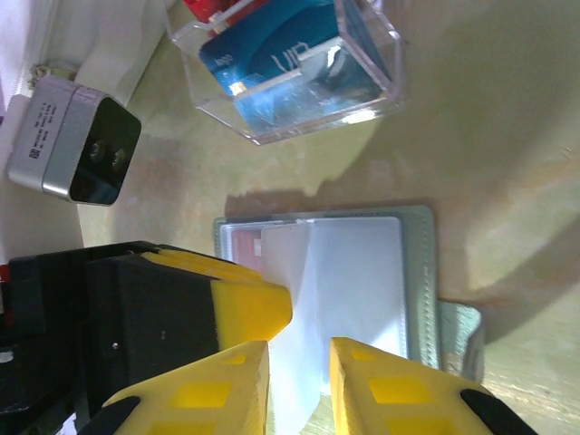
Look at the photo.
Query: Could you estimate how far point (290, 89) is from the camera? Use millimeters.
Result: Roughly 168 millimeters
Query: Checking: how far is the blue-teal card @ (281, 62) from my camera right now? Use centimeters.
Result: Roughly 16.6 centimeters
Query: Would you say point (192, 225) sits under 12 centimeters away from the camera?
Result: No
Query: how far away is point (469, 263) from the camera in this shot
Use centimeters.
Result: Roughly 14.4 centimeters
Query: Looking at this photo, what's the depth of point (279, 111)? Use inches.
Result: Roughly 7.3 inches
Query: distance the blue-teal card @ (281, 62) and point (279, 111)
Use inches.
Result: Roughly 1.0 inches
